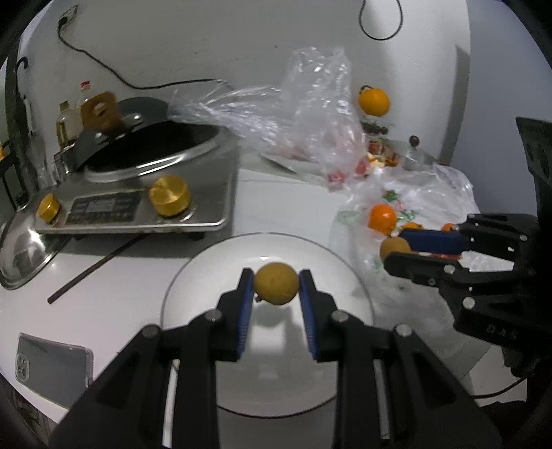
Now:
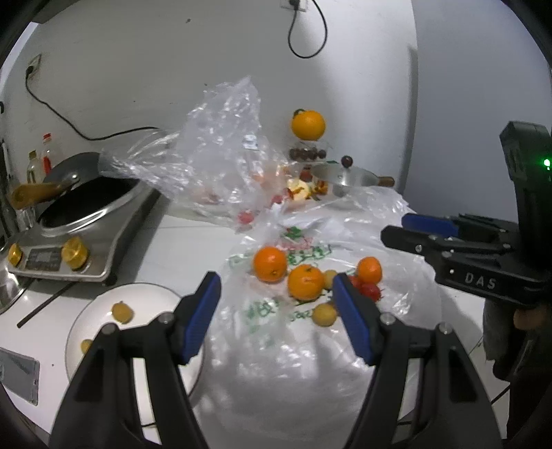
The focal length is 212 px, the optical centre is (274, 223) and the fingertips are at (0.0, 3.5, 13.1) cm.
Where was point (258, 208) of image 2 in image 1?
[349, 170]
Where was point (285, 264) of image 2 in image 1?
[395, 221]
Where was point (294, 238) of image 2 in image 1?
[390, 201]
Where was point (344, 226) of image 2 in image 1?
[423, 196]
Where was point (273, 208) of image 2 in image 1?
[376, 171]
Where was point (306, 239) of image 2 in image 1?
[400, 202]
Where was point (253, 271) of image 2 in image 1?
[371, 225]
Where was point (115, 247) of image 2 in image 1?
[227, 190]
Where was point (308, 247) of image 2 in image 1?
[400, 210]
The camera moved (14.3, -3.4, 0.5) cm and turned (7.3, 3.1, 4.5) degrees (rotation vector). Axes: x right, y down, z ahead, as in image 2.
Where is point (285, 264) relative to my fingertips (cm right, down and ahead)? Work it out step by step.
Same point in image 1: (395, 221)
Lens distortion: too large to triangulate
Depth by eye ~ 26.5 cm
Right of the camera = (x - centre x) * depth / focal length = (285 - 274) * 26.5 / 212 = 1.4 cm
Down from the camera = (y - centre y) * depth / focal length = (264 - 223) * 26.5 / 212 = 5.1 cm
From the fingertips = (right, down, depth) - fingertips = (1.4, 5.1, 26.5) - (0.0, 3.5, 13.1) = (1.4, 1.6, 13.4) cm
Would the fingertips close on that exact spot? no
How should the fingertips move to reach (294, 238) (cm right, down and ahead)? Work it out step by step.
Same point in image 1: (390, 201)
Lens distortion: too large to triangulate
Depth by eye ~ 31.7 cm
Right of the camera ~ 3.0 cm
Down from the camera ~ 2.4 cm
From the fingertips = (right, down, depth) - fingertips = (3.0, 2.4, 31.7) - (0.0, 3.5, 13.1) = (3.0, -1.1, 18.6) cm
Would the fingertips close on that exact spot? no
